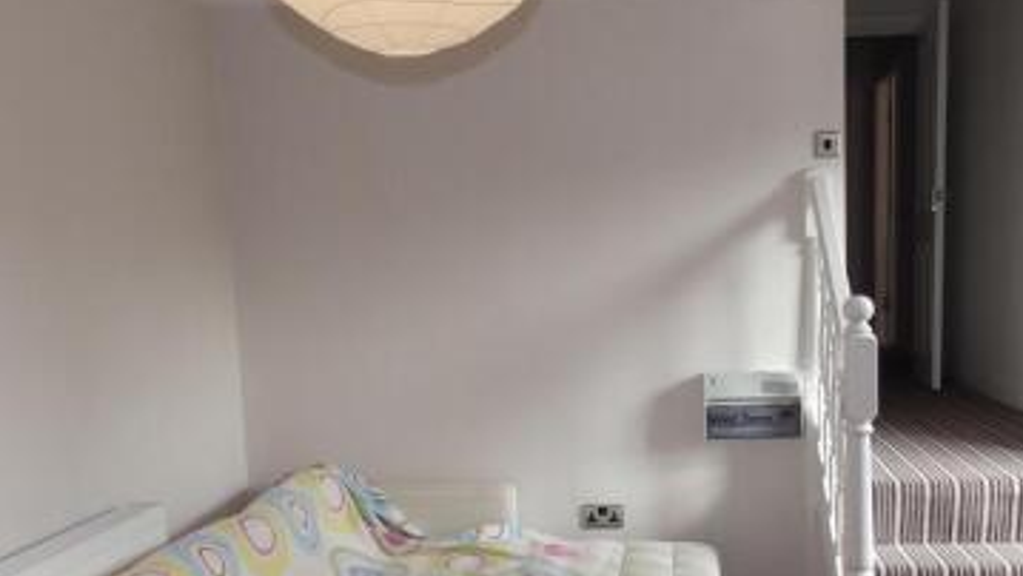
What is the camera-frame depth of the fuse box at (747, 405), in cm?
352.1
